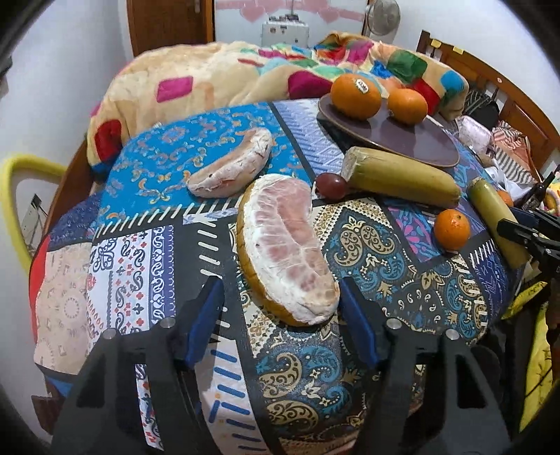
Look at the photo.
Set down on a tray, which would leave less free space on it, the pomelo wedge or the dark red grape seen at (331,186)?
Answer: the pomelo wedge
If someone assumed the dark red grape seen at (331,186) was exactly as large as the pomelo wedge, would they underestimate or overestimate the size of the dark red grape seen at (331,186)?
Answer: overestimate
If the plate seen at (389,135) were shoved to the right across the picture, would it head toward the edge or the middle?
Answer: the edge
